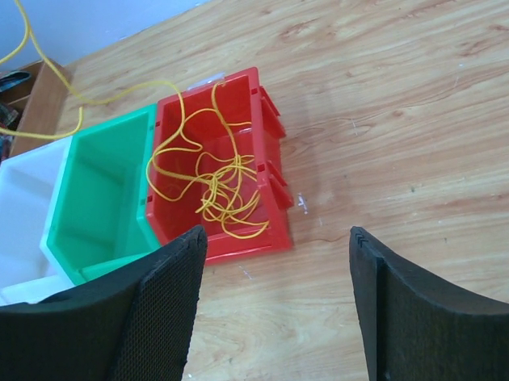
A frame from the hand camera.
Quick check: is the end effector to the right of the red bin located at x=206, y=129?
yep

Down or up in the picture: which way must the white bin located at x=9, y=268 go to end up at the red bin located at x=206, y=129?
up

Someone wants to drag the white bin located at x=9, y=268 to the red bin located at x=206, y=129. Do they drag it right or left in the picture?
right

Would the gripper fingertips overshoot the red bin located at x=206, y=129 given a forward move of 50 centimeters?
yep

